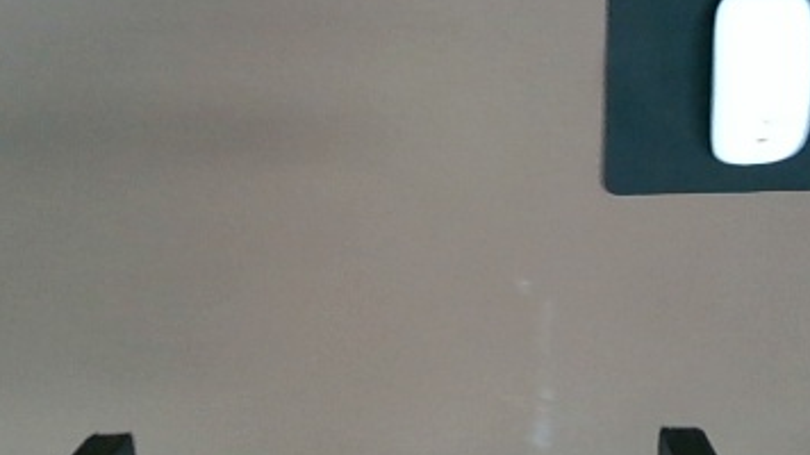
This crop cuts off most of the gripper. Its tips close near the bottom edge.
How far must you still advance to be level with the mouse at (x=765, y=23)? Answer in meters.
~0.356 m

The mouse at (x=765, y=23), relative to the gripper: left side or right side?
right

